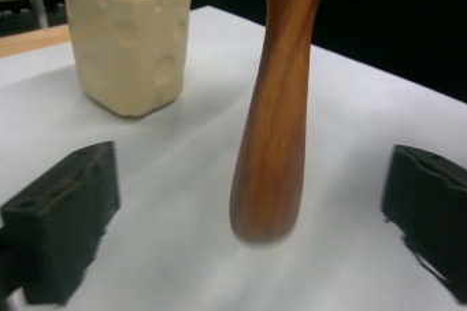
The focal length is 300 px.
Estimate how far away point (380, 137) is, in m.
0.33
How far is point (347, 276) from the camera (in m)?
0.20
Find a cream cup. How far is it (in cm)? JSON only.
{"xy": [128, 44], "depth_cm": 22.9}
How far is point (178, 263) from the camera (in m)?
0.18
